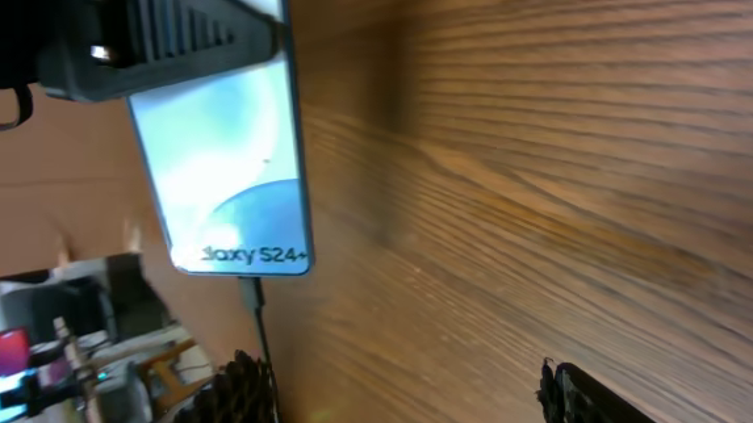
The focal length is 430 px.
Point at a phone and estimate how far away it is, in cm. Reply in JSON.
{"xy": [216, 122], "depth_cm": 19.1}
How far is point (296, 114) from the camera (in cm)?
19.0
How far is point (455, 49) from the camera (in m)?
0.231
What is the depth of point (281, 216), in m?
0.214
